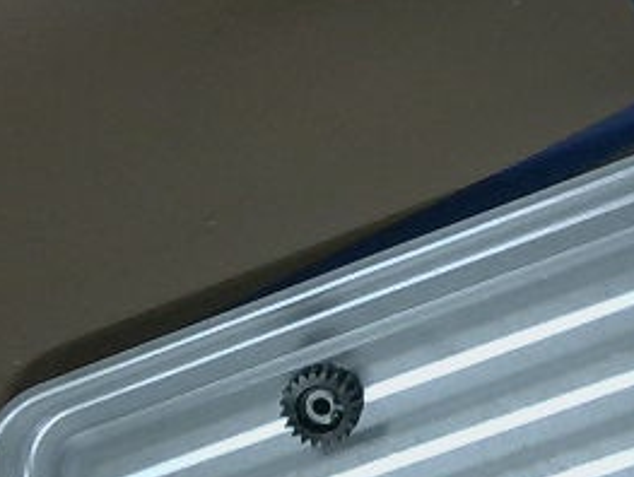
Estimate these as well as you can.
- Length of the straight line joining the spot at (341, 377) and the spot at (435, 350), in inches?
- 1.1 in
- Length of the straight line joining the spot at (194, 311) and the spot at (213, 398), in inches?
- 1.0 in
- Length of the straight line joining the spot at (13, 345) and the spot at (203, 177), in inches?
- 3.0 in
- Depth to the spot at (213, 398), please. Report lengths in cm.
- 31.9 cm
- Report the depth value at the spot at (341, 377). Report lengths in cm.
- 30.9 cm
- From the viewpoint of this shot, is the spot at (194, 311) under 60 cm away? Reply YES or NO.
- YES
